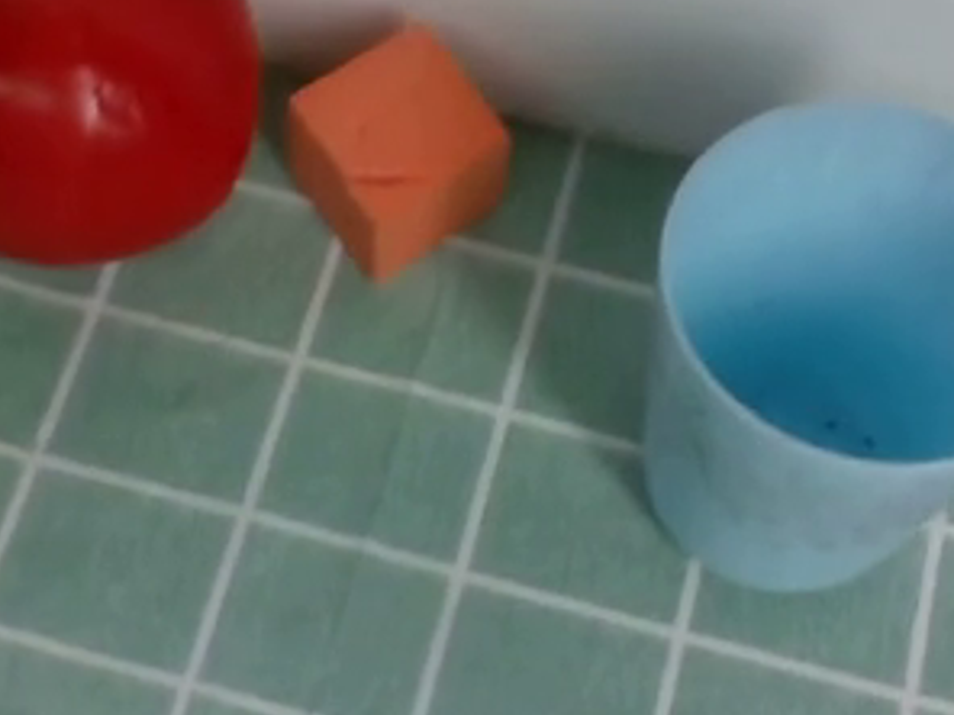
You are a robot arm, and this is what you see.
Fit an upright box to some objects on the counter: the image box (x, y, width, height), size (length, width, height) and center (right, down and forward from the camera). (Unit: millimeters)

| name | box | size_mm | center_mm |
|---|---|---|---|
| orange block | [287, 23, 222, 257] | [43, 43, 40] | [-21, -44, 476] |

